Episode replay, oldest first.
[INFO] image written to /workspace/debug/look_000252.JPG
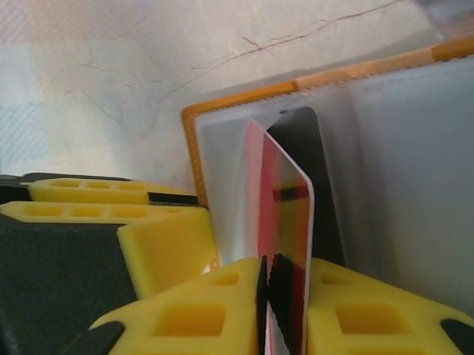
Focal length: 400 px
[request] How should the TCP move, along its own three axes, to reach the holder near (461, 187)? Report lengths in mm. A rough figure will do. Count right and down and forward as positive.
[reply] 36, -26, -1
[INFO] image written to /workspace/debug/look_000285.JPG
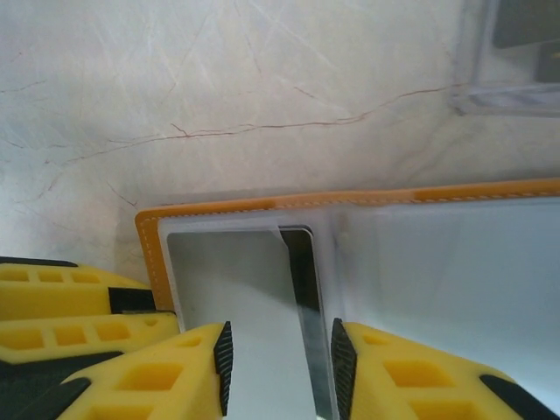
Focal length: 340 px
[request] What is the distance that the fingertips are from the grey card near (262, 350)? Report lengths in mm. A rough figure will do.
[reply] 33
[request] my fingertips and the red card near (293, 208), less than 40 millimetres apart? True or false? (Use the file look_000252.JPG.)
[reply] true
